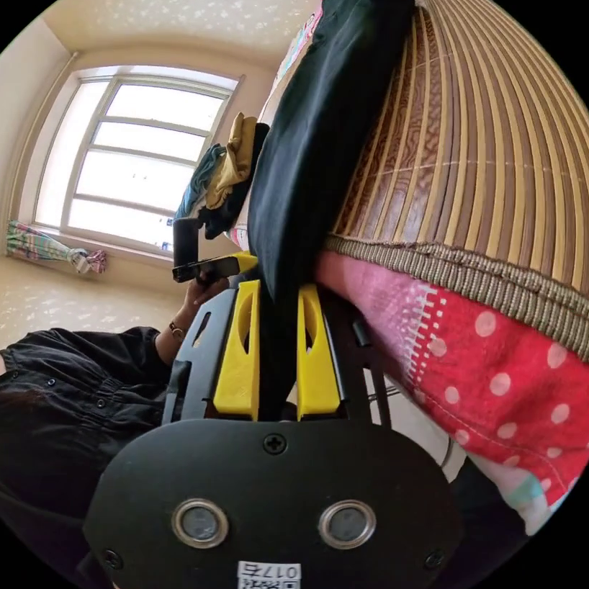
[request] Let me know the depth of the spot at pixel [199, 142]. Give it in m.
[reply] 1.53
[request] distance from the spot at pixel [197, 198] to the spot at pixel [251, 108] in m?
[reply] 1.59
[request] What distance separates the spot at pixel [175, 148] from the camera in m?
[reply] 1.46
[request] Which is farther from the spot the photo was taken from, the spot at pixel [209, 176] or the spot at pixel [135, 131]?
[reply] spot at pixel [135, 131]
